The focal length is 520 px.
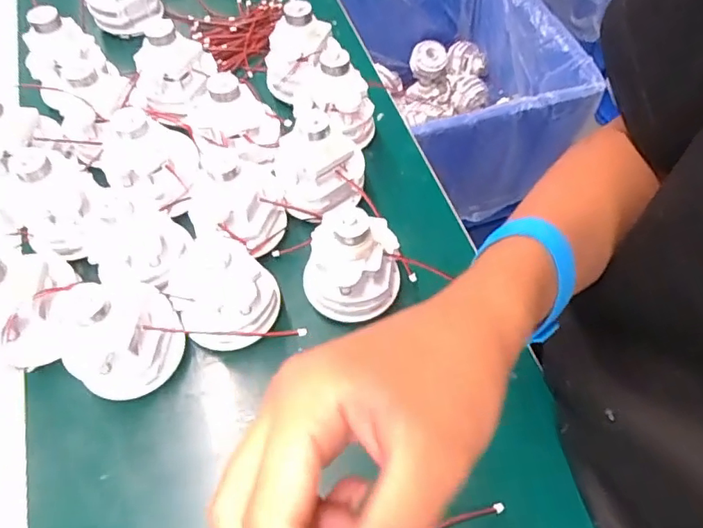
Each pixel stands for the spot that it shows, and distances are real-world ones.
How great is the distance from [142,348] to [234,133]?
0.184 meters

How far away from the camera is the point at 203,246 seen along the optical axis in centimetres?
39.0

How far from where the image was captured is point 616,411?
0.915ft

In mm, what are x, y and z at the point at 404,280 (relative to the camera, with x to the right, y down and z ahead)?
(39, 12, 390)

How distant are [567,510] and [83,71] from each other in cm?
46.4

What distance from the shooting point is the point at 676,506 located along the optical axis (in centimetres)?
24.7

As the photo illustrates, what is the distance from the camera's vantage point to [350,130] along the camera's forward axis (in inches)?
17.29

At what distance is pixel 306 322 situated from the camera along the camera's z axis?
1.278ft

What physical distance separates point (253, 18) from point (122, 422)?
433 millimetres

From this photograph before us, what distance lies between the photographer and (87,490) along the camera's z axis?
0.325 meters

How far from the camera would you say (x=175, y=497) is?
0.326 m

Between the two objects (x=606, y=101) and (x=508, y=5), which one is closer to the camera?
(x=606, y=101)

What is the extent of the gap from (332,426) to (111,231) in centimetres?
29.0

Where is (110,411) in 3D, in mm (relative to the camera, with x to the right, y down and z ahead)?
(-160, 98, 348)

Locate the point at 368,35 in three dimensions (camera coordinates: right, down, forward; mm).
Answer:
(34, -459, 1051)

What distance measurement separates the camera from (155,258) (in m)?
0.369

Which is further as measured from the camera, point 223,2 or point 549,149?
point 549,149

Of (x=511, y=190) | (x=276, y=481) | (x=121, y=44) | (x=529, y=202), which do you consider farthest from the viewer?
(x=511, y=190)

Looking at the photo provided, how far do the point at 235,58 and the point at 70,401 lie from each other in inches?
14.22

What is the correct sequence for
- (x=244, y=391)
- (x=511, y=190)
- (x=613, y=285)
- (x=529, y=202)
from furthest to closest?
(x=511, y=190)
(x=244, y=391)
(x=529, y=202)
(x=613, y=285)

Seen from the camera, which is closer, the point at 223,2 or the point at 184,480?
the point at 184,480

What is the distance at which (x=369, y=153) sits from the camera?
18.63 inches

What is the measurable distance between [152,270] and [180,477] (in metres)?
0.139
